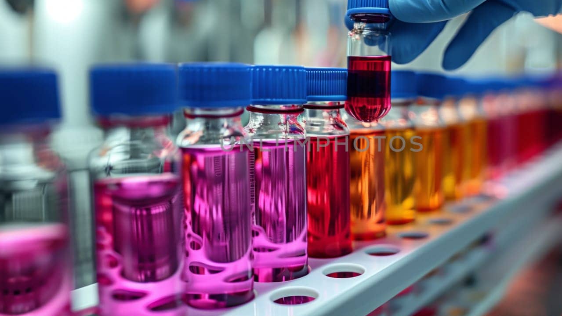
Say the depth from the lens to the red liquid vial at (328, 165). 0.202 meters.
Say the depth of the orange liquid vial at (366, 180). 0.218 meters.
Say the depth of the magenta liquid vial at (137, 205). 0.151 meters.
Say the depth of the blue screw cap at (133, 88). 0.145 meters.
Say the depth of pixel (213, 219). 0.165 meters.
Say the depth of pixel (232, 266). 0.168 meters.
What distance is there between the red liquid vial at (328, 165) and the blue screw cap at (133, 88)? 0.076 meters.
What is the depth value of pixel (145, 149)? 0.158 meters.
